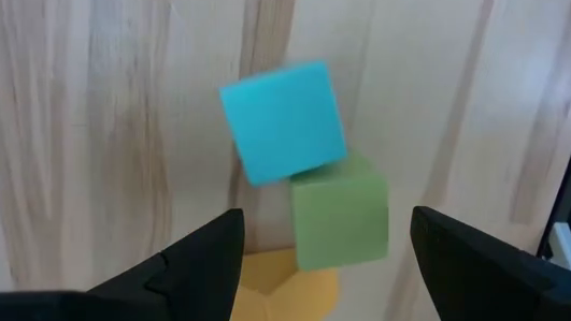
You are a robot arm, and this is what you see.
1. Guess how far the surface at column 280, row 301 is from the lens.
Estimated at 11.7cm.
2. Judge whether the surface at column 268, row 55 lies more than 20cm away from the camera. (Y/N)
N
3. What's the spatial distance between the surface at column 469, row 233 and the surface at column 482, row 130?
Around 7.0cm, point to point.
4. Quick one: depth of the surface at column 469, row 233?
I'd estimate 8.2cm.
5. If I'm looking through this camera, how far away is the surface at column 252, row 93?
9.1cm.
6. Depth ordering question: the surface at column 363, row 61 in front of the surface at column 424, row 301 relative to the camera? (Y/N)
Y
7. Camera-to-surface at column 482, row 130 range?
Maybe 13.5cm.
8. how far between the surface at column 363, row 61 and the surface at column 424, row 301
Straight line: 11.0cm.
